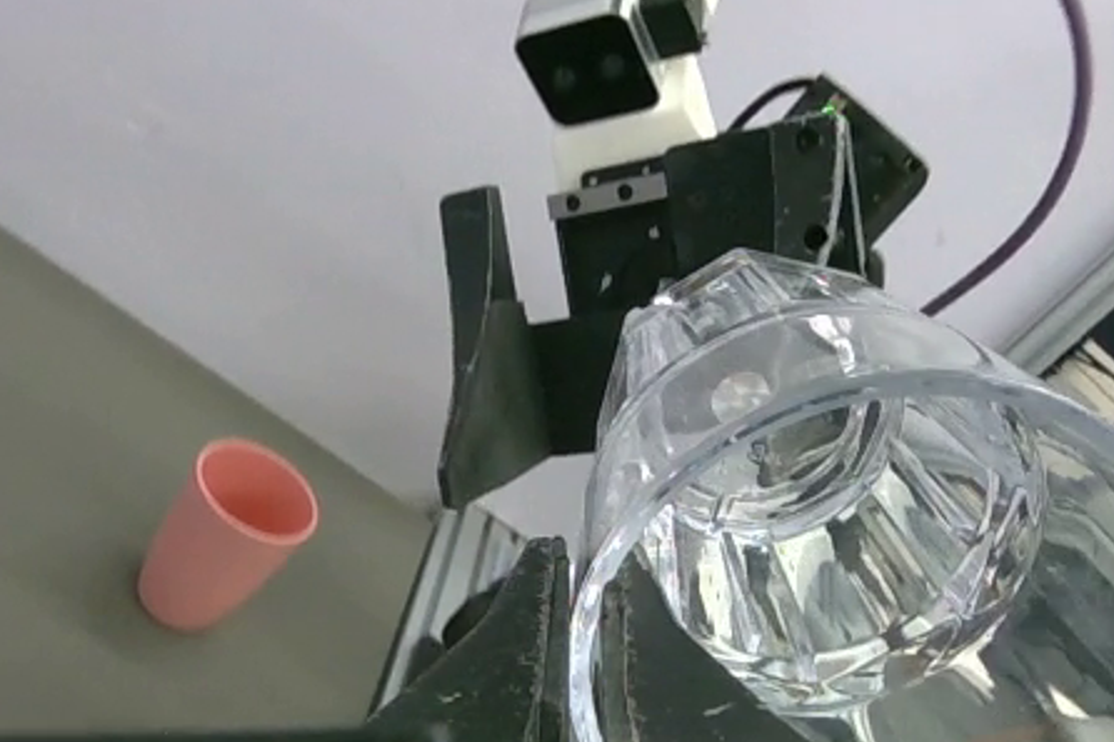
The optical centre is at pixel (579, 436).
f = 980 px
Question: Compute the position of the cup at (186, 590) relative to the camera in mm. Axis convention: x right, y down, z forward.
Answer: [-234, 92, 578]

